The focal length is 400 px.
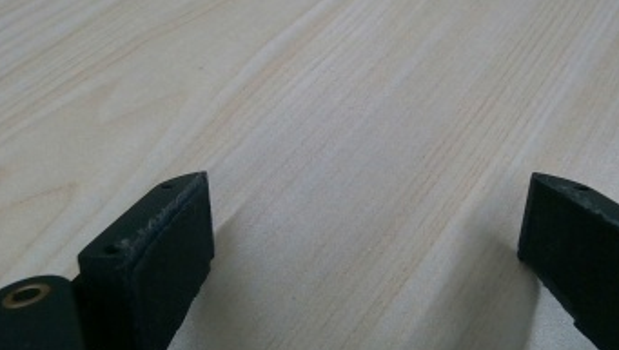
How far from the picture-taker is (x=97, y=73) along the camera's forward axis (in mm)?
135

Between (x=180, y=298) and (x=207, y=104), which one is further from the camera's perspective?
(x=207, y=104)

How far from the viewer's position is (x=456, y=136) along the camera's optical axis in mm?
118

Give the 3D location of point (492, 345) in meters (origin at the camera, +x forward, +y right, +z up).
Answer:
(0.091, 0.044, -0.041)

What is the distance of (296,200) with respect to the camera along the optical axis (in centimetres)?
11.1

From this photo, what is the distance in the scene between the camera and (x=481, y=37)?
0.450ft

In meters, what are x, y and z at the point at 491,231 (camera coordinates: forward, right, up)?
(0.104, 0.049, -0.015)

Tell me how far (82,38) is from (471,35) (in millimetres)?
138

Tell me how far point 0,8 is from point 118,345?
15.1 cm

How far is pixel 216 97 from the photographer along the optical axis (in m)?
0.129

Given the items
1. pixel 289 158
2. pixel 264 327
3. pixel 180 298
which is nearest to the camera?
pixel 180 298

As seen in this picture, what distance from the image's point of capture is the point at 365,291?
0.324ft

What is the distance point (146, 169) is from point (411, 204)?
77 mm

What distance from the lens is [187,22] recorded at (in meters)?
0.145

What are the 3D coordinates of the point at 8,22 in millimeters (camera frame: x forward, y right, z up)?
(149, -109, 56)

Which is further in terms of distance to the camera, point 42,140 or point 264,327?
point 42,140

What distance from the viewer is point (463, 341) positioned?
3.63 inches

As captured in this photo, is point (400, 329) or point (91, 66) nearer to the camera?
point (400, 329)

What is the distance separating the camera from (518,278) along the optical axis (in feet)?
0.322

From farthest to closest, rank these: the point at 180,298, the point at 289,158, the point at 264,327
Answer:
the point at 289,158 > the point at 264,327 > the point at 180,298

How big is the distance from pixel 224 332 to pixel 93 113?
0.081 metres

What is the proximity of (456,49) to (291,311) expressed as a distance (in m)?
0.102

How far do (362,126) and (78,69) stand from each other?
0.097 metres
